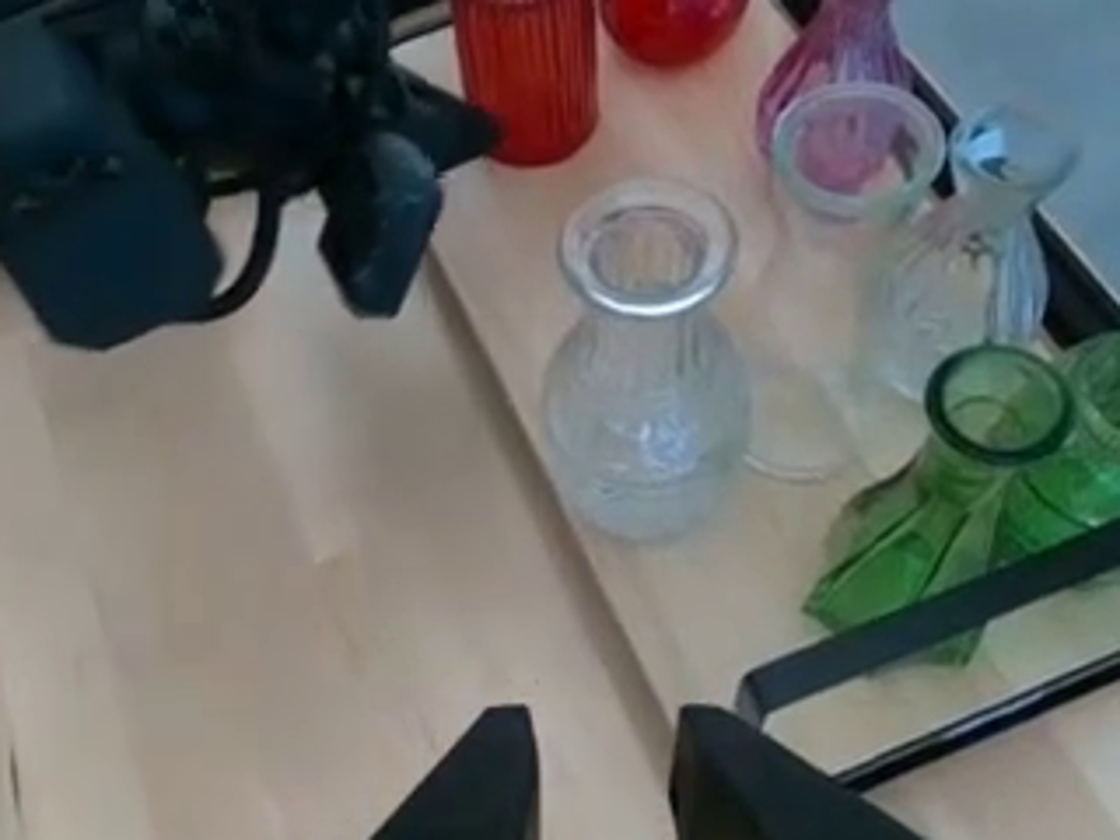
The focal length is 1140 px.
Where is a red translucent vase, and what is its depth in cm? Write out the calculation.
Location: (526, 19)
Edge pixels: (460, 57), (596, 57)
Apparent size = 596 - 460 = 136 px
Actual size ≈ 5.8 cm
Distance from the camera = focal length · actual size / apparent size = 1140 · 5.8 / 136 = 48.6 cm
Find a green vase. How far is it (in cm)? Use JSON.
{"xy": [915, 547], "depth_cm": 34.2}
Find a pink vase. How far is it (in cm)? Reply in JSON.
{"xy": [845, 50], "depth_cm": 41.6}
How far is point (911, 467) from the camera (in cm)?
32.7
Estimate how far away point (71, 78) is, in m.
0.294
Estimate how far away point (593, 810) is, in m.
0.428
